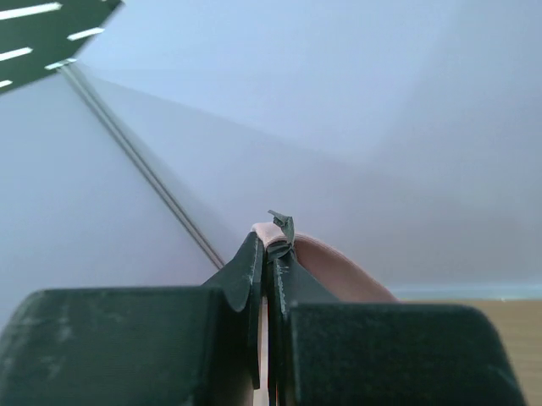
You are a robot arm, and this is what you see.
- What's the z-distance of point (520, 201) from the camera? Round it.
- approximately 63 centimetres
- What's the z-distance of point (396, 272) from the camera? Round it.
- approximately 86 centimetres
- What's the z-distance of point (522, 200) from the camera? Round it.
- approximately 62 centimetres
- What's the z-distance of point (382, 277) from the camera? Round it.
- approximately 90 centimetres
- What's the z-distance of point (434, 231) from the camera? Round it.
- approximately 74 centimetres
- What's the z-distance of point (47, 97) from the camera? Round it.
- approximately 84 centimetres
